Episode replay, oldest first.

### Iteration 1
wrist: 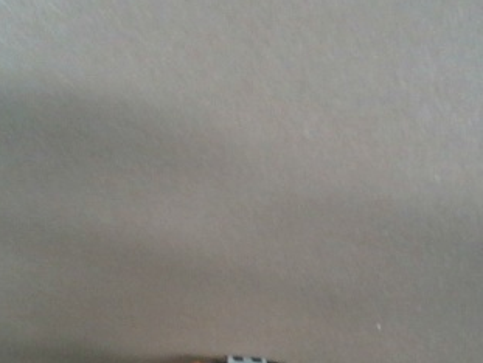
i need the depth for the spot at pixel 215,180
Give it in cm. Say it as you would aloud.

sixteen centimetres

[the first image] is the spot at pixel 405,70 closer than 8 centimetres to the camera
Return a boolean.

false


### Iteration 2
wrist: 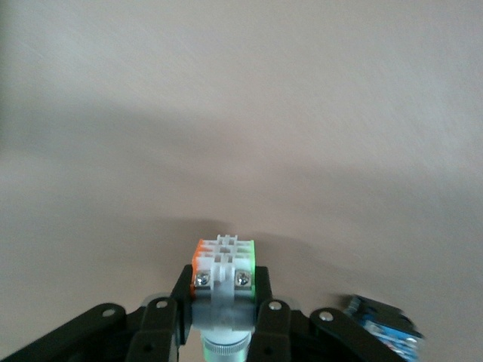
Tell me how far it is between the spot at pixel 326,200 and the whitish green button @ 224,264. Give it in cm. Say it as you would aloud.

eight centimetres

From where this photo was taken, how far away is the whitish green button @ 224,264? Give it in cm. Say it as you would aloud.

thirteen centimetres

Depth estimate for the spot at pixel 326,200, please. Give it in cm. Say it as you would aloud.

eighteen centimetres

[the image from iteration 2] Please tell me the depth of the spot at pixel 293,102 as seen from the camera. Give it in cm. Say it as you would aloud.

seventeen centimetres

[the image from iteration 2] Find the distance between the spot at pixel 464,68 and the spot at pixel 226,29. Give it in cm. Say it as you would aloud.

fourteen centimetres


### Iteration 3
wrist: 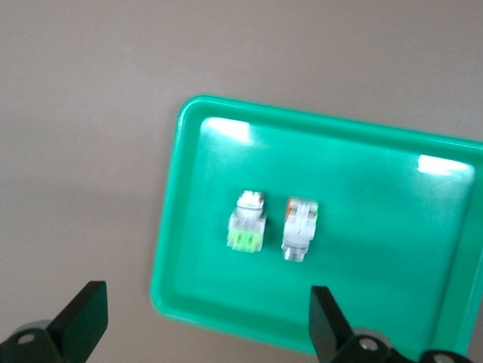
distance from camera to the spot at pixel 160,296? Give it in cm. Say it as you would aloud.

forty centimetres

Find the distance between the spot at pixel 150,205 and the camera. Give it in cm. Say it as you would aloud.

forty centimetres

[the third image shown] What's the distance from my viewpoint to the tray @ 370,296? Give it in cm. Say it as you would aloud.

thirty-nine centimetres


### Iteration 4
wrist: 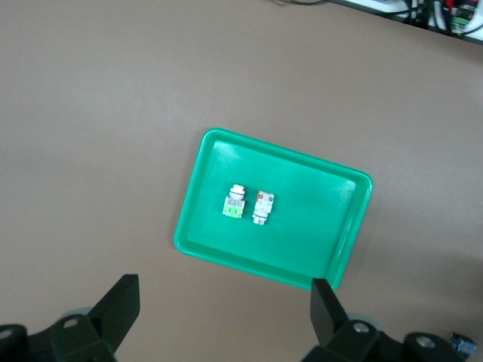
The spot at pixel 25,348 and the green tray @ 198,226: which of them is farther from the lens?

the green tray @ 198,226

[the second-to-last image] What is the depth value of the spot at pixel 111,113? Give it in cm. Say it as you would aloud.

forty centimetres

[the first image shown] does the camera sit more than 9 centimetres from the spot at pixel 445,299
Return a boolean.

true


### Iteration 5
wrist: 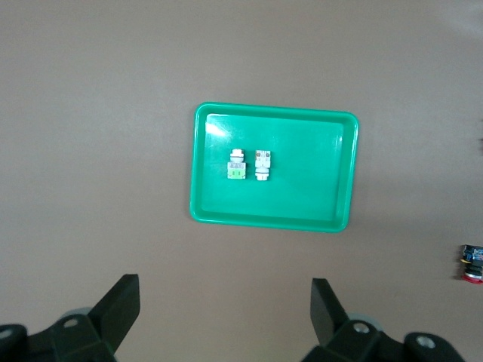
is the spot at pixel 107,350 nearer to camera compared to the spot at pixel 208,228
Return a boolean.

true

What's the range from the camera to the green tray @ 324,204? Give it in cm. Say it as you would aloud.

sixty-four centimetres

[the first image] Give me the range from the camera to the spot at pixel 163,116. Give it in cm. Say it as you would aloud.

sixteen centimetres

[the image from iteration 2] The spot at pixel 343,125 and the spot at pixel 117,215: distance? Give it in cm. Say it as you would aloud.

sixteen centimetres

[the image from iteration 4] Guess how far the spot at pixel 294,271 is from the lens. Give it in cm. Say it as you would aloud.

sixty centimetres

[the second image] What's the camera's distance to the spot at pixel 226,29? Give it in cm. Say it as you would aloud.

seventeen centimetres

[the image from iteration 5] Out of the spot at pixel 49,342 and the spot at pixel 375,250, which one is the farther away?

the spot at pixel 375,250

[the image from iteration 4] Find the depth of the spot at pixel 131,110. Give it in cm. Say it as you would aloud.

fifty-seven centimetres

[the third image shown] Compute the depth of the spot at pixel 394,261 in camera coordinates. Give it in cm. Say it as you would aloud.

thirty-eight centimetres

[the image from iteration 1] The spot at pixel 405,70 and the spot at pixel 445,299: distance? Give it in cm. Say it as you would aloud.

six centimetres

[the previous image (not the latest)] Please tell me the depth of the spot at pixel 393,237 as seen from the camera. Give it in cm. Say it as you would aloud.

fifty-nine centimetres

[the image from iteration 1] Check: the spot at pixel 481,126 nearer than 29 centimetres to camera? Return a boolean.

true

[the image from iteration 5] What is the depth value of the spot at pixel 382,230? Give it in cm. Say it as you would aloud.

sixty-five centimetres

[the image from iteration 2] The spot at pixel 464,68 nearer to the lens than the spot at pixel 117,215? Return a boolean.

true

